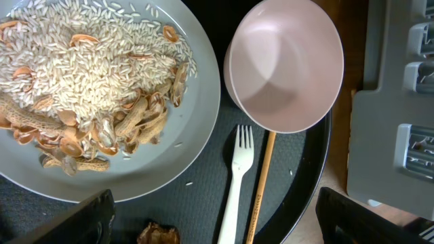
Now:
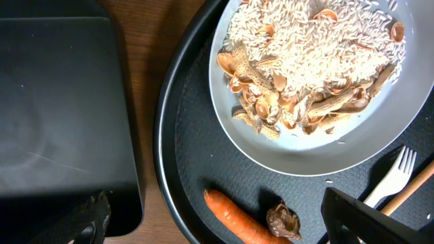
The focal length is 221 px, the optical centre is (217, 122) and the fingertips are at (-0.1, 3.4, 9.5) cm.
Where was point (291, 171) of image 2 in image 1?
[143, 191]
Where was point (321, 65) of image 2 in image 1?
[103, 87]
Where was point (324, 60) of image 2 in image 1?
[103, 82]
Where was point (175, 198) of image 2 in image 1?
out of view
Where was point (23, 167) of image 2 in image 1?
out of view
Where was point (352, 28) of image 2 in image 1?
[122, 43]
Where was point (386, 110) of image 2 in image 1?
[202, 102]
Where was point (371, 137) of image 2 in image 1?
[199, 130]
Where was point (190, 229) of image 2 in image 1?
out of view
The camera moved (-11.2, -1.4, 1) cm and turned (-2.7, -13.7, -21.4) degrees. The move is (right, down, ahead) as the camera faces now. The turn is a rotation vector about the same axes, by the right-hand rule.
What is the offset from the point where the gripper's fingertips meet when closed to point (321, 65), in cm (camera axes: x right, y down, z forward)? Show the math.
Match in image 1: (103, 87)
Lens distortion: small
With the camera's turn undone = (103, 87) rotated by (2.7, 13.7, 21.4) degrees = (182, 52)
Disparity in x = 182 - 321 = -139 px
Pixels from centre = 182 - 217 = -35 px
Depth = (focal length × move right - pixels from centre × move ahead) / disparity = (221 × (-11.2) - (-35) × 1) / (-139) = (-2475.2 - (-35)) / (-139) = -2440.2 / (-139) = 17.6 cm
Right of the camera = (x - centre x) × depth / focal length = (321 - 217) × 17.6 / 221 = 8.3 cm
Down from the camera = (y - centre y) × depth / focal length = (65 - 122) × 17.6 / 221 = -4.5 cm
From the fingertips = (right, down, depth) - fingertips = (8.3, -4.5, 17.6) - (-0.1, 3.4, 9.5) = (8.4, -7.9, 8.1) cm
Would the fingertips close on that exact spot? no
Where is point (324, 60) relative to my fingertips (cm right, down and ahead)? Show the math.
Match in image 1: (103, 82)
Lens distortion: small
With the camera's turn undone = (103, 82) rotated by (2.7, 13.7, 21.4) degrees = (184, 48)
Disparity in x = 184 - 324 = -140 px
Pixels from centre = 184 - 217 = -33 px
Depth = (focal length × move right - pixels from centre × move ahead) / disparity = (221 × (-11.2) - (-33) × 1) / (-140) = (-2475.2 - (-33)) / (-140) = -2442.2 / (-140) = 17.4 cm
Right of the camera = (x - centre x) × depth / focal length = (324 - 217) × 17.4 / 221 = 8.4 cm
Down from the camera = (y - centre y) × depth / focal length = (60 - 122) × 17.4 / 221 = -4.9 cm
From the fingertips = (right, down, depth) - fingertips = (8.4, -4.9, 17.4) - (-0.1, 3.4, 9.5) = (8.5, -8.3, 7.9) cm
Would the fingertips close on that exact spot? no
